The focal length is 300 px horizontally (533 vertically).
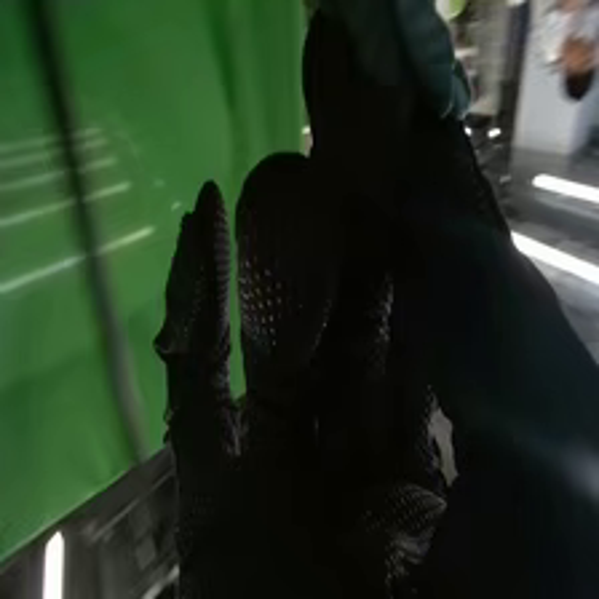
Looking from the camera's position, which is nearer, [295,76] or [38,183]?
[38,183]

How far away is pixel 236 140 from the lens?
126.4 centimetres

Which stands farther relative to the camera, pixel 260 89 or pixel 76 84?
pixel 260 89

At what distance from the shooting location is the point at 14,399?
3.213 feet

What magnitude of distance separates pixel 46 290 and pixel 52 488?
0.418 meters

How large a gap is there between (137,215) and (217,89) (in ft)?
1.321

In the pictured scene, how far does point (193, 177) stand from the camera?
3.885 ft

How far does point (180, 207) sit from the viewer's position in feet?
3.860

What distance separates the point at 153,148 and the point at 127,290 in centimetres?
31.1

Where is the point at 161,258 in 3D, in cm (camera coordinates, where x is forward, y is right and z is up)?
(116.8, -54.5, 8.6)

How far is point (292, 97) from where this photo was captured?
1.382m

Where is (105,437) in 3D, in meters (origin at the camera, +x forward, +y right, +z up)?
(1.168, -0.767, -0.307)

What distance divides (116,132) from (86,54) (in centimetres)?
14.2

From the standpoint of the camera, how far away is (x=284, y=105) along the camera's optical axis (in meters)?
1.365

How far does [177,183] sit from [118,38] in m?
0.313

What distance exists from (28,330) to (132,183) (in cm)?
41.7

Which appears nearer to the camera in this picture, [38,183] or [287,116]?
[38,183]

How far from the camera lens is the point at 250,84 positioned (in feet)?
4.099

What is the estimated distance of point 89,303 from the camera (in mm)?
1063

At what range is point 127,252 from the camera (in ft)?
3.573

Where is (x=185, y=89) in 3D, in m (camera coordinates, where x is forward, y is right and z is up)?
(1.104, -0.428, 0.429)
